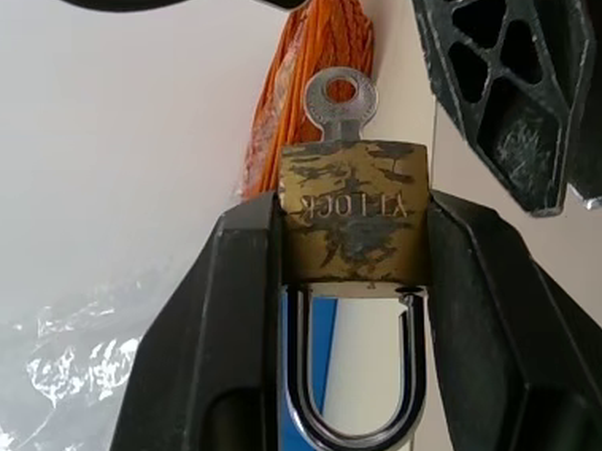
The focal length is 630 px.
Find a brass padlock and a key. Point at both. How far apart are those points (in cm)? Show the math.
Brass padlock: pixel (355, 208), depth ≈ 9.5 cm
Key: pixel (339, 104), depth ≈ 10.5 cm
Difference in the image plane ≈ 1.7 cm
Depth difference = 10.5 - 9.5 = 1.0 cm
Straight-line distance = sqrt(difference in the image plane^2 + depth difference^2) = sqrt(1.7^2 + 1.0^2) = 2.0 cm
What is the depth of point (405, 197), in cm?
9.5
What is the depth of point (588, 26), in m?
0.094
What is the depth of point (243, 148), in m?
0.742
